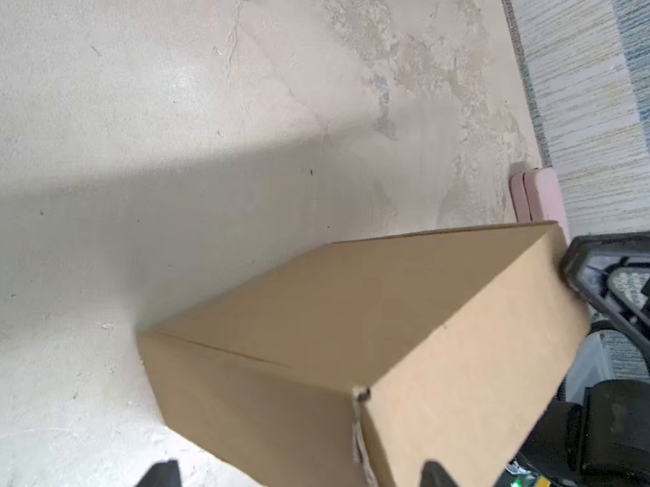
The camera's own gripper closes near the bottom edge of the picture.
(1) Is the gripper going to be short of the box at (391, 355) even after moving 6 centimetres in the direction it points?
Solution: No.
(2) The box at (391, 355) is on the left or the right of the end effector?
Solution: Right.
